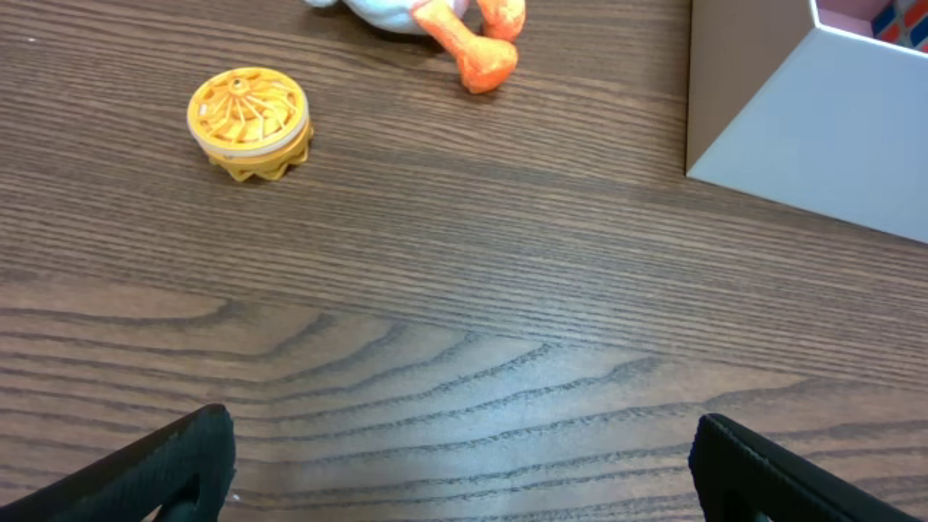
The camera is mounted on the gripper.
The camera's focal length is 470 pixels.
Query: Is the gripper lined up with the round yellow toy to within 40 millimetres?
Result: nope
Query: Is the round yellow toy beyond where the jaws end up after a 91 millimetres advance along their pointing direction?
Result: yep
